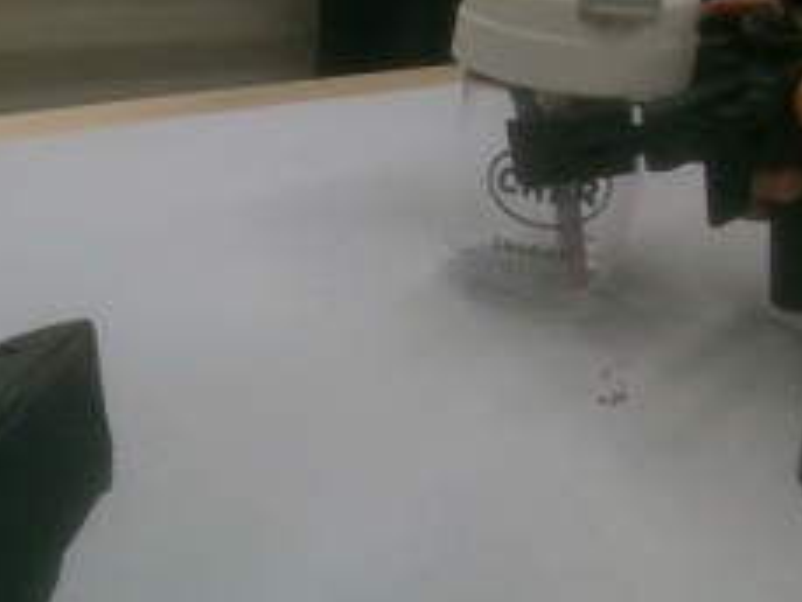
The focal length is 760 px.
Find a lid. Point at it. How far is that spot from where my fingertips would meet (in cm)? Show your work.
Where the fingertips would meet: at (443, 351), depth ≈ 11.4 cm
Lid: at (583, 29), depth ≈ 22.9 cm
Forward = object depth - fingertip depth = 22.9 - 11.4 = 11.5 cm
Right of the fingertips ≈ 5.2 cm
Down from the fingertips ≈ -9.0 cm
Straight-line distance = √(forward² + right² + down²) = √(11.5² + 5.2² + (-9.0)²) = 15.5 cm
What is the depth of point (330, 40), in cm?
171.9
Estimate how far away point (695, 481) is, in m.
0.223
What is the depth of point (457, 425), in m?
0.234
